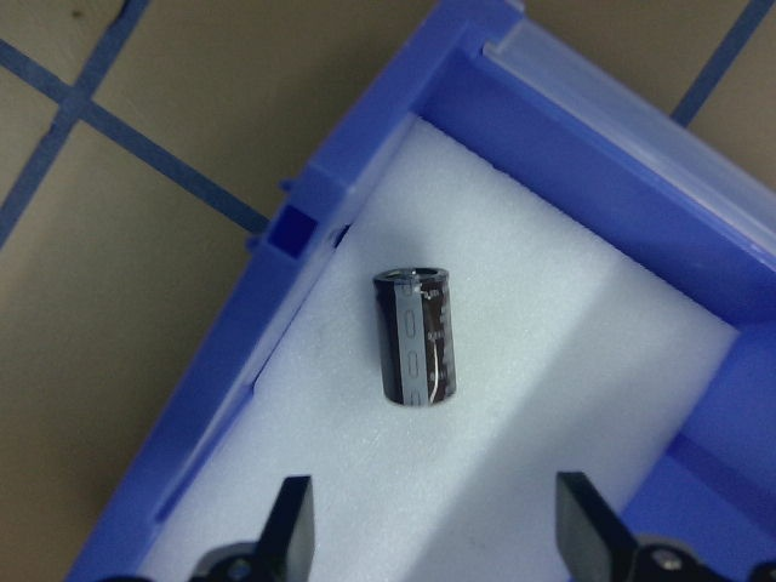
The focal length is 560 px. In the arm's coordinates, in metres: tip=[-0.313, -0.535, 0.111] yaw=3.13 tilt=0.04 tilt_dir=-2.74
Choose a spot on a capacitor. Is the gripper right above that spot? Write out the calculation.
Capacitor: at (414, 296)
Going straight down, the gripper lands at: (408, 399)
Offset right in the picture ≈ 0.001 m
Offset up in the picture ≈ 0.052 m
Picture right, in the arm's axes = (cos(yaw), sin(yaw)) = (cos(3.13), sin(3.13)) = (-1.000, 0.012)
Picture up, in the arm's axes = (-sin(yaw), cos(yaw)) = (-0.012, -1.000)
Move = offset right × picture right + offset up × picture up = 0.001 × (-1.000, 0.012) + 0.052 × (-0.012, -1.000) = (-0.002, -0.052) m
New position = tip + move = (-0.313, -0.535) + (-0.002, -0.052) = (-0.315, -0.587) m
Distance to move = √((-0.002)² + (-0.052)²) = 0.052 m
Lined up (within 0.02 m)? 0.052 ≥ 0.02, so no
